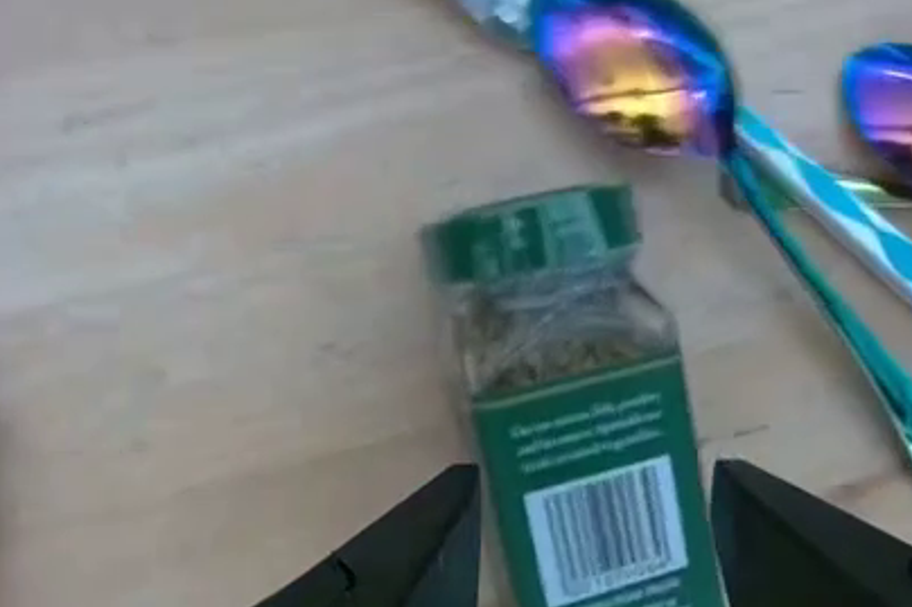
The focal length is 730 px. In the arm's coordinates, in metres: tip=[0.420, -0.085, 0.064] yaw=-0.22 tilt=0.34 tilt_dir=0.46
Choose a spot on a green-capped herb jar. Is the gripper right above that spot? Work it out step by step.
Green-capped herb jar: at (583, 463)
Going straight down, the gripper lands at: (541, 442)
Error right in the image ≈ 0.008 m
Error up in the image ≈ -0.004 m
Image right, in the arm's axes = (cos(yaw), sin(yaw)) = (cos(-0.22), sin(-0.22)) = (0.976, -0.218)
Image up, in the arm's axes = (-sin(yaw), cos(yaw)) = (0.218, 0.976)
Move = error right · image right + error up · image up = 0.008 · (0.976, -0.218) + (-0.004) · (0.218, 0.976) = (0.007, -0.006) m
New position = tip + move = (0.420, -0.085) + (0.007, -0.006) = (0.427, -0.091) m
Distance to move = √(0.007² + (-0.006)²) = 0.009 m
Lined up (within 0.02 m)? 0.009 < 0.02, so yes
